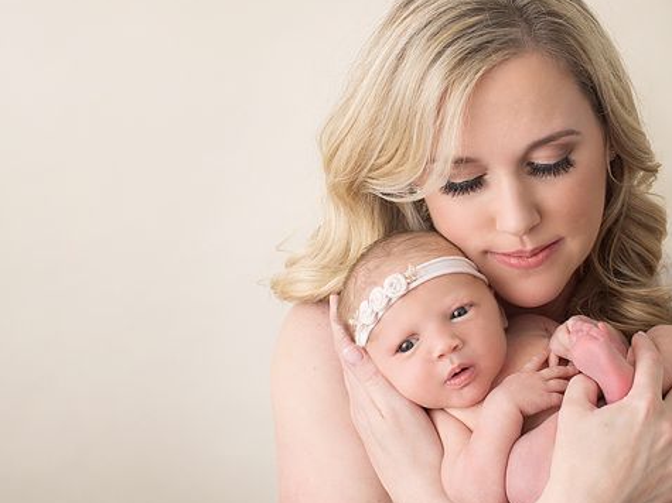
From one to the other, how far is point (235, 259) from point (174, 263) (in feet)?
0.63

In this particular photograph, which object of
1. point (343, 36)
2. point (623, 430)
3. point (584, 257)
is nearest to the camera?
point (623, 430)

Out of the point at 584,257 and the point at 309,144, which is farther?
the point at 309,144

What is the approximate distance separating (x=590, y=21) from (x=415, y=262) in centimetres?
69

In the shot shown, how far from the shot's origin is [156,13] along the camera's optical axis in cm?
342

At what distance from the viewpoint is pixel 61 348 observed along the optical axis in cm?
363

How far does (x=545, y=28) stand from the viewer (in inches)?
94.8

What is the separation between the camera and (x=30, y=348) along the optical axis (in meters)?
3.63

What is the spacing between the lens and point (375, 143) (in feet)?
8.14

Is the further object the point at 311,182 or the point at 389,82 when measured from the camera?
the point at 311,182

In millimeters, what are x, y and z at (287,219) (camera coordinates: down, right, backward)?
(-99, -150, -3530)

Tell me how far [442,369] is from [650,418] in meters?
0.40

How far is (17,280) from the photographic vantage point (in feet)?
11.8

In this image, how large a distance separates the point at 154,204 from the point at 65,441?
842 millimetres

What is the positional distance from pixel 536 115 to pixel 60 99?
1713 millimetres

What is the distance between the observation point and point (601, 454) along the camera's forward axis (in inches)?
82.1

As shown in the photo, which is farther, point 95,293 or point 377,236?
point 95,293

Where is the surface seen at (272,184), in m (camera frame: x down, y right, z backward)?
(-0.21, -0.20, -3.50)

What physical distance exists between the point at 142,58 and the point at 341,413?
1468 millimetres

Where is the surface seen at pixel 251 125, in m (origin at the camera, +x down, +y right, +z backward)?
(-0.39, -0.26, -3.47)

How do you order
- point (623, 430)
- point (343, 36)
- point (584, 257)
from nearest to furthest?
point (623, 430) → point (584, 257) → point (343, 36)

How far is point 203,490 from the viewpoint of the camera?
372cm

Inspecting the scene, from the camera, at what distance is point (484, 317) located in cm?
230
